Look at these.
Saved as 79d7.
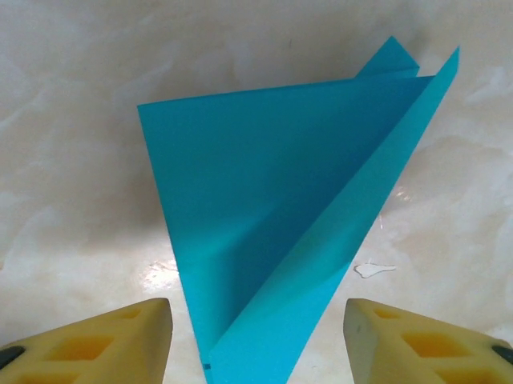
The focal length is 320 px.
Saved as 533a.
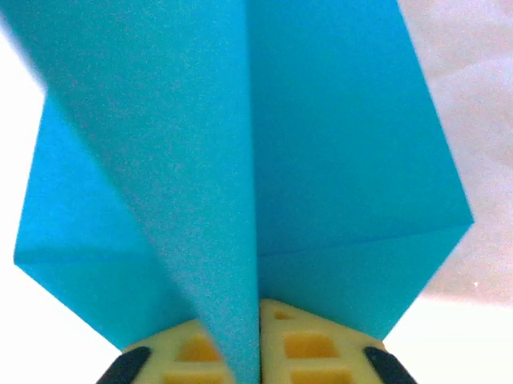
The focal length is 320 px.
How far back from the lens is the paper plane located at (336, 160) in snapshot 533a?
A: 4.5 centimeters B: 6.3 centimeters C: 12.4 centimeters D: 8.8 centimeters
B
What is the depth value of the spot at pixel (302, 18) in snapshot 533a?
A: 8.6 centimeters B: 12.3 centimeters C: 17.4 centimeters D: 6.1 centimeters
D
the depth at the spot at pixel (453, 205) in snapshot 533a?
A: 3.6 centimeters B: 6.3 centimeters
B
